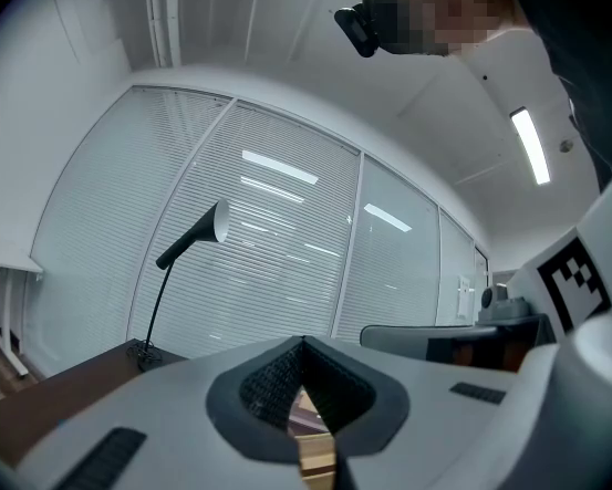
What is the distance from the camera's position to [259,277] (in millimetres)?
807

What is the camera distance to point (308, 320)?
844mm

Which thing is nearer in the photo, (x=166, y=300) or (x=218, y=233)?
(x=218, y=233)

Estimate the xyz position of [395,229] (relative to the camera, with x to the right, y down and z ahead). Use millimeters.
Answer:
(686, -126, 1200)

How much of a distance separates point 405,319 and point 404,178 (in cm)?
119.3

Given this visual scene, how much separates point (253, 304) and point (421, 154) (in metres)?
2.292

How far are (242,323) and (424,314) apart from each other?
4.541ft

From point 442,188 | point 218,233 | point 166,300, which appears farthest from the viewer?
point 442,188

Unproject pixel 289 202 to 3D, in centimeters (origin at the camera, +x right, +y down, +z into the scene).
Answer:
(-9.4, -24.3, 94.6)

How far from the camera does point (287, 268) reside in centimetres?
86.5

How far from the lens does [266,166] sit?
0.943 meters

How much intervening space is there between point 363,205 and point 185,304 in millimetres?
1218

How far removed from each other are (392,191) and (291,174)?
851 millimetres

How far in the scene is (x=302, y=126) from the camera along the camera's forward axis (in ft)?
3.640

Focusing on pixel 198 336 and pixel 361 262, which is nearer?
pixel 198 336

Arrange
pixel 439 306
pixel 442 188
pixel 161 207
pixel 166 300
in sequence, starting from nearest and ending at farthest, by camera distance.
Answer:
pixel 166 300, pixel 161 207, pixel 439 306, pixel 442 188

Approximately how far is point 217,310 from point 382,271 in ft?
3.353

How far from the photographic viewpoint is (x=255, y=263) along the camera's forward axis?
0.813 metres

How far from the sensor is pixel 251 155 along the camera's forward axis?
0.926 metres

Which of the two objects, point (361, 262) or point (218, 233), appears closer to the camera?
point (218, 233)

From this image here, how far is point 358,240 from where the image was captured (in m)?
1.046

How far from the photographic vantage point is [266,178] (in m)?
0.927

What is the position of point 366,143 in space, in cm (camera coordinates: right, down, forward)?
(52.6, -88.9, 130.2)
